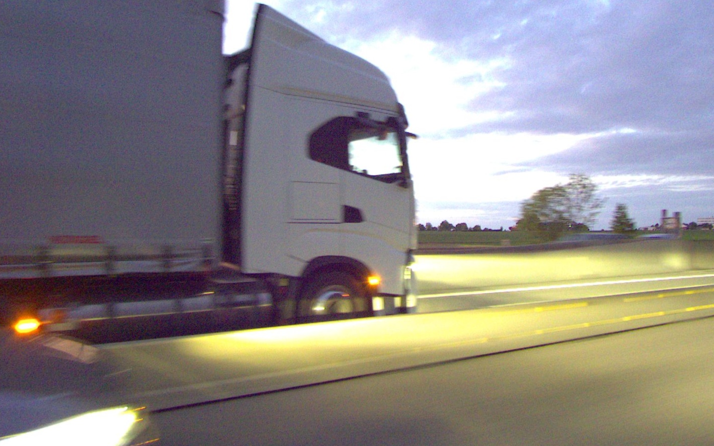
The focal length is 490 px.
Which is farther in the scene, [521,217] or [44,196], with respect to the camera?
[521,217]

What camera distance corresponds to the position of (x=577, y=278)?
48.1 ft

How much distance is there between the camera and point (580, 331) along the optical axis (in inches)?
265

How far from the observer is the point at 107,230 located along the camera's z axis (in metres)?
4.60

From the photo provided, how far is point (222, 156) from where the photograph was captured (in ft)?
17.2

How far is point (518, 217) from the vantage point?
53118 mm

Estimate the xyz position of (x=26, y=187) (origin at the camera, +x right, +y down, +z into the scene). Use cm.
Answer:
(-301, -31, 440)

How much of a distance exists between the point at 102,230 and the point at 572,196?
5727 centimetres

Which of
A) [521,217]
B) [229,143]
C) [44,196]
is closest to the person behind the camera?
[44,196]

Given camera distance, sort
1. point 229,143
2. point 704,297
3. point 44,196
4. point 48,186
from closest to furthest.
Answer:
1. point 48,186
2. point 44,196
3. point 229,143
4. point 704,297

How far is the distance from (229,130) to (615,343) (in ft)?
18.3

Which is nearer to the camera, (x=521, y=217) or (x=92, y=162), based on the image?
(x=92, y=162)

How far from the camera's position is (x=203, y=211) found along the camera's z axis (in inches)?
200

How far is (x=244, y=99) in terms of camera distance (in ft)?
17.6

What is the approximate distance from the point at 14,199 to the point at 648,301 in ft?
28.0

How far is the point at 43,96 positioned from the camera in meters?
4.24

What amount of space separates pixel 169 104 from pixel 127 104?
393 mm

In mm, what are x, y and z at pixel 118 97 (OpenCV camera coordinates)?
(-2315, -1163, 4701)

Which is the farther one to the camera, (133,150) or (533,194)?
(533,194)

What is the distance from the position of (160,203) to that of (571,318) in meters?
5.39

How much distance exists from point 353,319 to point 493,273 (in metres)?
6.24

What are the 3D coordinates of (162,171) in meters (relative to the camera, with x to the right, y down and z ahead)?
(-1.95, -0.50, 4.88)

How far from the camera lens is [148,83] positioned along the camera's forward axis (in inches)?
190
